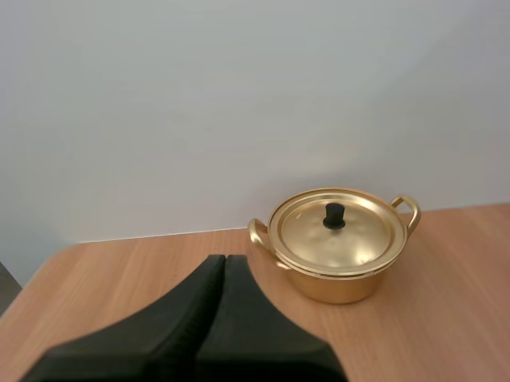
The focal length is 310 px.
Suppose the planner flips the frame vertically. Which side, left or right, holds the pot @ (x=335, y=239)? Right
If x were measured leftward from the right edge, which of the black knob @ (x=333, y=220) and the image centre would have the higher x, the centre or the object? The centre
